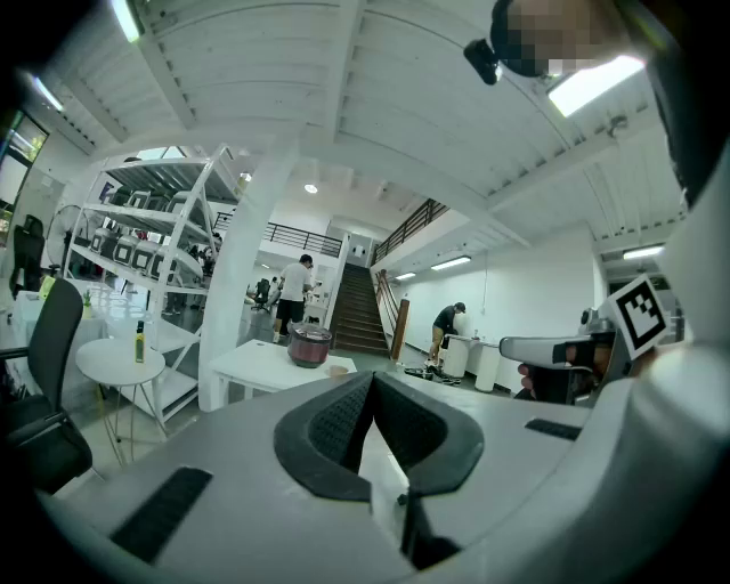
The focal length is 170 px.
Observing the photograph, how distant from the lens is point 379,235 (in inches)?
321.68

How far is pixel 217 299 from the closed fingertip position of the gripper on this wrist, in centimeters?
148.9

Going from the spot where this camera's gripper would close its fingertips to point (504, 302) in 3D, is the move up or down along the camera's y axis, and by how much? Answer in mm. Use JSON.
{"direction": "down", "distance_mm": 197}

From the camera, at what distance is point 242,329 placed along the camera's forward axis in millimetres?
2930

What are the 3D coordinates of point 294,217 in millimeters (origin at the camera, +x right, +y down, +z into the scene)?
(-3364, -3224, 7059)

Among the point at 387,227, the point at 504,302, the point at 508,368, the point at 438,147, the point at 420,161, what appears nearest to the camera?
the point at 438,147

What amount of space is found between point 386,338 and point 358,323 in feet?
2.464

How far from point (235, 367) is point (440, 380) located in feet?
8.469

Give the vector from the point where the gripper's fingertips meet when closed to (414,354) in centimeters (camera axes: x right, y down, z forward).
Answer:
(116.0, 165.0, 411.0)

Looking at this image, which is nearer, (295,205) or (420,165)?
(420,165)

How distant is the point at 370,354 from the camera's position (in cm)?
342.3

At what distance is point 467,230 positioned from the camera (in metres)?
2.415

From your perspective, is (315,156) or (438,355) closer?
(315,156)

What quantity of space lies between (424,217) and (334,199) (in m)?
5.227

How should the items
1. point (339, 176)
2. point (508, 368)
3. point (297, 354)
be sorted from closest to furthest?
point (297, 354) < point (508, 368) < point (339, 176)

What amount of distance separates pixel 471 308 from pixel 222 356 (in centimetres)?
389.0

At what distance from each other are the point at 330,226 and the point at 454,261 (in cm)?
635.0

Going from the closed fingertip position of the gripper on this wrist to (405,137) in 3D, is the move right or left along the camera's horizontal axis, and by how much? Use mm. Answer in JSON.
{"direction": "right", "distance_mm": 353}

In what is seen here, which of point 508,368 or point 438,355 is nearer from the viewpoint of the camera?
point 508,368

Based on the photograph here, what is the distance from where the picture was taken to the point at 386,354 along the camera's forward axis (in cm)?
351.6

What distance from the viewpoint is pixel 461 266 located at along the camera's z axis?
152.37 inches

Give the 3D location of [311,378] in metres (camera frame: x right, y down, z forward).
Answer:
(-0.308, 0.480, 0.834)

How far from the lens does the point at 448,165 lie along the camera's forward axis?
1.584 metres

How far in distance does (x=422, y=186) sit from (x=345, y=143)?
3.159ft

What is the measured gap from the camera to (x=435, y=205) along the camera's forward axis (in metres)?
3.500

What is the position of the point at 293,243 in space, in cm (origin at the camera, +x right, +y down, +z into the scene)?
(-331.3, -197.9, 702.1)

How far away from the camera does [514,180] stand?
4.647 feet
